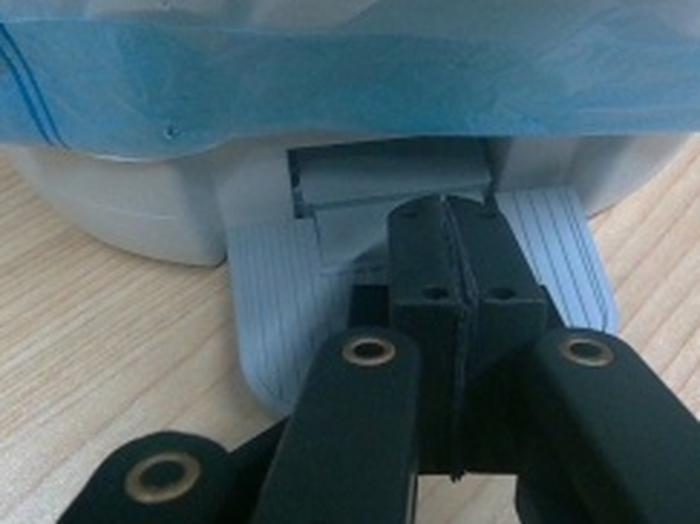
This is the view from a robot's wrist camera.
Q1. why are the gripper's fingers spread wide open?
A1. they aren't spread open, they're pressed together.

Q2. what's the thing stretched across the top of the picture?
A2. a blue plastic bag or liner

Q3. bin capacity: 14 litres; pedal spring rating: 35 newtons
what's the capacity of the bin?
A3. 14 litres

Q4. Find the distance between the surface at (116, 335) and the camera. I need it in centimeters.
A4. about 12.5 centimetres

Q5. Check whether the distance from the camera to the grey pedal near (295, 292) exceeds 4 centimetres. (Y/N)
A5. Y

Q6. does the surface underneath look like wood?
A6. yes, it has a light wood grain look.

